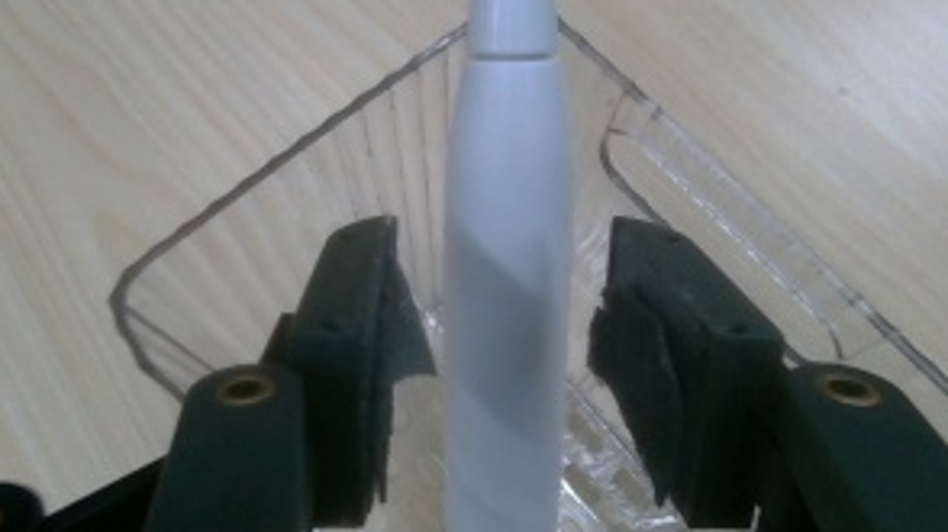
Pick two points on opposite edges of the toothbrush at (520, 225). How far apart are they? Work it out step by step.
True size ≈ 1.8 cm
Edge pixels: (446, 225), (569, 225)
Size in pixels = 569 - 446 = 123 px
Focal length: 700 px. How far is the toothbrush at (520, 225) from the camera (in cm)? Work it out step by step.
Depth = focal length · true size / size in pixels = 700 · 1.8 / 123 = 10.2 cm
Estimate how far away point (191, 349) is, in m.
0.216
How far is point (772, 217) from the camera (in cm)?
23.9
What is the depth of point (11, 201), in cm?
23.6
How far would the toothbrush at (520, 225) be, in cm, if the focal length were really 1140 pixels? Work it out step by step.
Depth = focal length · true size / size in pixels = 1140 · 1.8 / 123 = 16.7 cm
